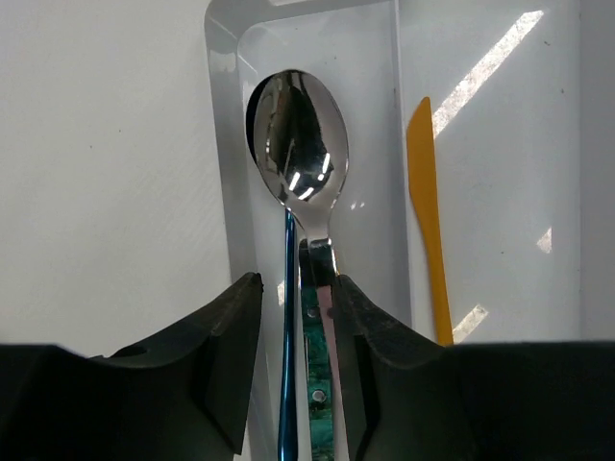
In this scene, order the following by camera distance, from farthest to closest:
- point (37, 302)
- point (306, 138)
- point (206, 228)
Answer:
point (37, 302) → point (206, 228) → point (306, 138)

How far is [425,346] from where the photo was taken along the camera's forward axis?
7.4 centimetres

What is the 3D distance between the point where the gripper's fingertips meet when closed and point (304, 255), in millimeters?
30

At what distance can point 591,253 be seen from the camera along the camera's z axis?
0.168 meters

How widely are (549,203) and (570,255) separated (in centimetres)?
2.6

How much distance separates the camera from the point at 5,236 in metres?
0.229

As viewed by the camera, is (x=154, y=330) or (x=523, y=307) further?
(x=154, y=330)

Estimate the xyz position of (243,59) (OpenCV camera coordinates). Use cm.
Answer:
(-3.3, -8.8, 18.5)

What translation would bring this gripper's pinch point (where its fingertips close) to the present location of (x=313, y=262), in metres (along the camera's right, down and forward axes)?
(0.008, -0.004, 0.026)

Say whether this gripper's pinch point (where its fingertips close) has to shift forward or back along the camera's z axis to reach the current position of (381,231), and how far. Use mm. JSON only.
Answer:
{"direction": "forward", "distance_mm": 35}

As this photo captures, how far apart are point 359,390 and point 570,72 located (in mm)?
171

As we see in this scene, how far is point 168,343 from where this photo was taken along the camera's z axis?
3.05 inches

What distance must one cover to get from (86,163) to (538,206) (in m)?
0.239

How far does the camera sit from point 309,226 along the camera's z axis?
0.576 ft

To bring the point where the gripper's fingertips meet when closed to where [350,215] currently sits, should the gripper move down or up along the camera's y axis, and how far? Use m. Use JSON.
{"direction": "up", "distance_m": 0.026}

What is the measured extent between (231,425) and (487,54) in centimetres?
18.0

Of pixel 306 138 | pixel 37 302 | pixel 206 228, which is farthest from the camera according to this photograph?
pixel 37 302

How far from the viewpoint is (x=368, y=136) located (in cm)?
18.1

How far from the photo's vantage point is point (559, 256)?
0.173 meters

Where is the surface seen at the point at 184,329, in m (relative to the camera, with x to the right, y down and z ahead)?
(-0.029, 0.022, 0.087)

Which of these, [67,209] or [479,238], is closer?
[479,238]

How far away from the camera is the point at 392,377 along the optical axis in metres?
0.046

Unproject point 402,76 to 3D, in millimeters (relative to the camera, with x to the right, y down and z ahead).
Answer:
(43, -74, 173)

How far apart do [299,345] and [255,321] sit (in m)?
0.073

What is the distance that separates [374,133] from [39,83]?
191mm

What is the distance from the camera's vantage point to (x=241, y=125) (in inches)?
7.35
